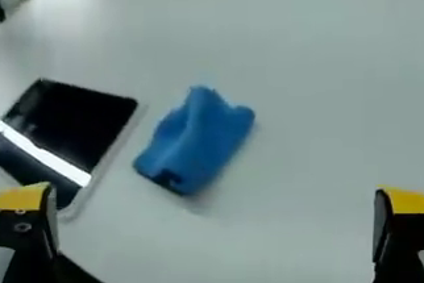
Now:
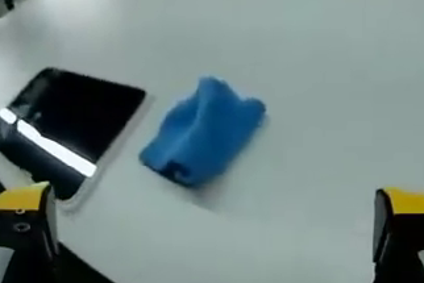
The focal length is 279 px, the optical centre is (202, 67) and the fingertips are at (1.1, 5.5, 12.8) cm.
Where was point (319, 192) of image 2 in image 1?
[312, 196]
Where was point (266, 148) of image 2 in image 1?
[259, 154]
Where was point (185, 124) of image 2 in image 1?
[176, 133]
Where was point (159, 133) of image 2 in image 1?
[152, 142]
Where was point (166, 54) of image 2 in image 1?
[156, 63]
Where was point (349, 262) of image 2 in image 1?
[347, 264]
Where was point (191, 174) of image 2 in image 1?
[184, 181]
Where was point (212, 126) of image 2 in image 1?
[203, 134]
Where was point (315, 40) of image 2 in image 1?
[304, 46]
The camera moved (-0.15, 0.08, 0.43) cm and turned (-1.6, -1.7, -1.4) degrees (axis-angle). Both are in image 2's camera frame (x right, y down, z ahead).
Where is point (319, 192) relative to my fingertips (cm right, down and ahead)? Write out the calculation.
Match in image 1: (312, 196)
Lens distortion: too large to triangulate
Depth by eye: about 18.9 cm
Right of the camera: about 9.2 cm
Down from the camera: about 9.9 cm
From the fingertips = (right, down, depth) - fingertips = (9.2, 9.9, 18.9) - (1.1, 5.5, 12.8) = (8.1, 4.4, 6.1) cm
Between the fingers? no
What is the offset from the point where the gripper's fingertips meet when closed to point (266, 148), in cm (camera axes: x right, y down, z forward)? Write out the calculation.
Match in image 1: (259, 154)
Lens distortion: small
With the camera's turn undone = (259, 154) rotated by (1.6, 1.7, 1.4) degrees = (265, 148)
Shift in x = 265 - 266 = -1 px, too small to triangulate
Depth by eye: about 23.3 cm
Right of the camera: about 5.6 cm
Down from the camera: about 7.1 cm
From the fingertips = (right, down, depth) - fingertips = (5.6, 7.1, 23.3) - (1.1, 5.5, 12.8) = (4.5, 1.6, 10.5) cm
Between the fingers? no
